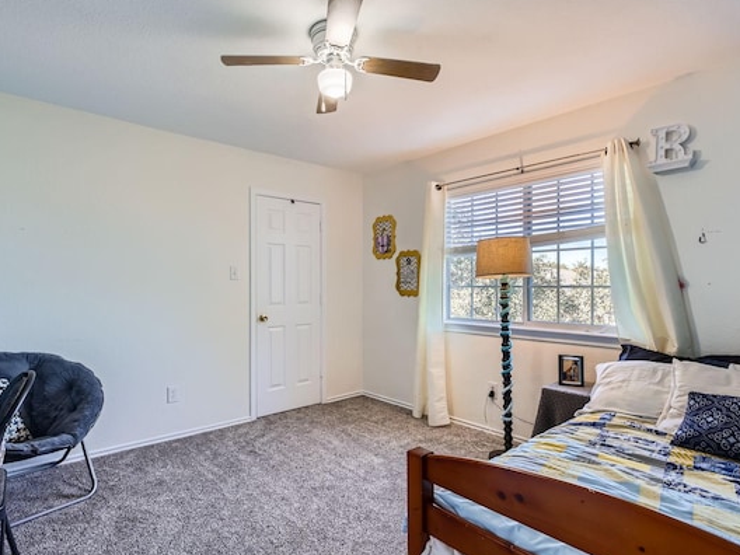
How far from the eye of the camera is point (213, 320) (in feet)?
11.3

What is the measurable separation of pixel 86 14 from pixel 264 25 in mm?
775

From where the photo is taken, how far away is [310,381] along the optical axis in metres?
4.09

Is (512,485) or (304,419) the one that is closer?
(512,485)

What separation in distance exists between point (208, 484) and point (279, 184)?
2.55 meters

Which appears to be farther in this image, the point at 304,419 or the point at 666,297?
the point at 304,419

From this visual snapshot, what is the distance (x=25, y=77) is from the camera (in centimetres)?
232

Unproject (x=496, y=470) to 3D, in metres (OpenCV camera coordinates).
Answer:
(0.33, 0.50, 1.09)

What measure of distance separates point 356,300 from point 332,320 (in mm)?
364

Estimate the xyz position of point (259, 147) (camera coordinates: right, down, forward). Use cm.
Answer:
(-97, -114, 358)

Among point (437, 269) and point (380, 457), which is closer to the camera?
point (380, 457)

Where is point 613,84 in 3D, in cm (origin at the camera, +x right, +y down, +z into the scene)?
(146, -116, 255)

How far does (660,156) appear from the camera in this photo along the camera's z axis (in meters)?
2.52

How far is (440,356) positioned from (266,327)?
160cm

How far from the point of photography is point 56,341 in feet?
8.88

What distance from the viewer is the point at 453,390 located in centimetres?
362

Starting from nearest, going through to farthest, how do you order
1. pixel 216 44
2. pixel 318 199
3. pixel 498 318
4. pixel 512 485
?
pixel 512 485 → pixel 216 44 → pixel 498 318 → pixel 318 199

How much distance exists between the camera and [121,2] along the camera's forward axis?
66.9 inches

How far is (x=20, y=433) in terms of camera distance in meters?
2.26

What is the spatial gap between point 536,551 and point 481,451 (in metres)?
2.07

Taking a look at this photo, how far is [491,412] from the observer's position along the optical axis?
133 inches

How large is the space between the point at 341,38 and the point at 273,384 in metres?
2.99

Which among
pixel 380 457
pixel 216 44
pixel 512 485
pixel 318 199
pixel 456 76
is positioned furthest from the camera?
pixel 318 199
